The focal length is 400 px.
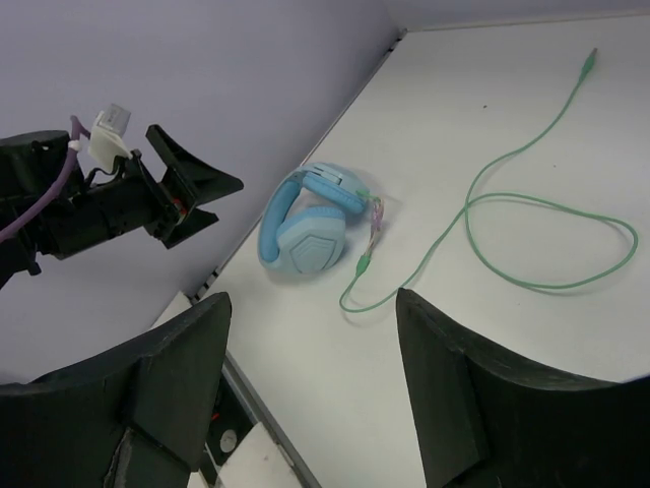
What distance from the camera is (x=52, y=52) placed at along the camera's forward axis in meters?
0.585

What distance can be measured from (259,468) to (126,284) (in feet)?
1.482

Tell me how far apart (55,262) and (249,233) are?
0.343m

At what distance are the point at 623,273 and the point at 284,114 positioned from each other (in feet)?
2.092

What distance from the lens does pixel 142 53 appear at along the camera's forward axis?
2.114 ft

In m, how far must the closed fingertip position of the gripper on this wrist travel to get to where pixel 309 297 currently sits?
0.454

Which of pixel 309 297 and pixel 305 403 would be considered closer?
pixel 305 403

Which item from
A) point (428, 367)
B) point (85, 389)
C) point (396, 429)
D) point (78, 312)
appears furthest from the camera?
point (78, 312)

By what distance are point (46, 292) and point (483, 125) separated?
0.769m

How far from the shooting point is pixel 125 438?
0.072 meters

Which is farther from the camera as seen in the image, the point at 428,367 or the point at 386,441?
the point at 386,441

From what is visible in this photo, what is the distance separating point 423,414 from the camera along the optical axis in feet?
0.356

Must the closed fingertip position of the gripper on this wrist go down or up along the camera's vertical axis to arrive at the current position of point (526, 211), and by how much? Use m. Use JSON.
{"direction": "up", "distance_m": 0.059}

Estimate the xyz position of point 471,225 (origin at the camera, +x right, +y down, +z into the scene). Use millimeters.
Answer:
(178, -27, 494)

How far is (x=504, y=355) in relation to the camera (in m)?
0.084

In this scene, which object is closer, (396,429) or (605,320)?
(605,320)

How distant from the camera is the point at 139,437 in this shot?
0.253ft

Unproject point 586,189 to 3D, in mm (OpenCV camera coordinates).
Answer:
(280, -62, 429)

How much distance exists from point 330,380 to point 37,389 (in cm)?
46.8

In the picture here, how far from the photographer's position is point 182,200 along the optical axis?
43.6 cm

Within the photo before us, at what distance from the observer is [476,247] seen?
1.553 ft

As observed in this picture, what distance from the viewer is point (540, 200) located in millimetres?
452

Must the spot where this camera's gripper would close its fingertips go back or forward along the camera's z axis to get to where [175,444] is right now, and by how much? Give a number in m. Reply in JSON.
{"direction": "back", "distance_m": 0.055}

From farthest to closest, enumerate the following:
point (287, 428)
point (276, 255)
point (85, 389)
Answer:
point (276, 255)
point (287, 428)
point (85, 389)

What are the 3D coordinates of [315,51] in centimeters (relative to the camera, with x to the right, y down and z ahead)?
(-2.3, -38.8, 79.2)

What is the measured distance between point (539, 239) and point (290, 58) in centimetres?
57.6

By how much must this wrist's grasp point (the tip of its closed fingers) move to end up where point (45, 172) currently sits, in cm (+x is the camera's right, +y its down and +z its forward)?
(-24.9, -8.7, 20.9)
